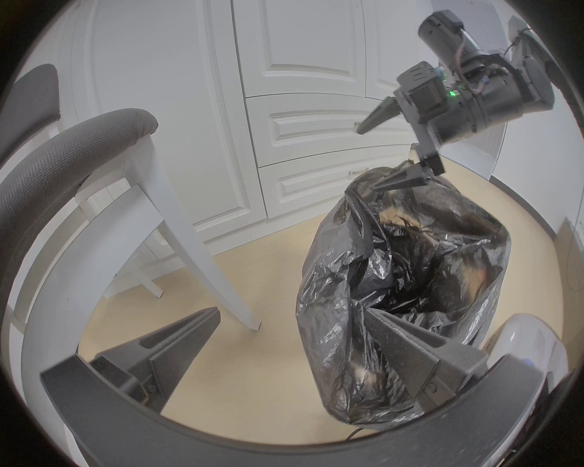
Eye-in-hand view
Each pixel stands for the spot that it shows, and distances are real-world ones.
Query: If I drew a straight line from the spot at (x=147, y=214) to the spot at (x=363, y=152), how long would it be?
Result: 0.662 metres
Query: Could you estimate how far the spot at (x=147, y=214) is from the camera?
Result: 0.098 metres
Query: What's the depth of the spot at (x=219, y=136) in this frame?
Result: 0.319 metres
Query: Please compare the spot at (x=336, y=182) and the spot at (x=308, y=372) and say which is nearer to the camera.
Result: the spot at (x=308, y=372)
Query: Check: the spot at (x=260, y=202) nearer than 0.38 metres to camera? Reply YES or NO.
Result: NO
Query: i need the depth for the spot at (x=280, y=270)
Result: 0.482 metres
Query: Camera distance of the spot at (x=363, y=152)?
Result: 0.537 metres
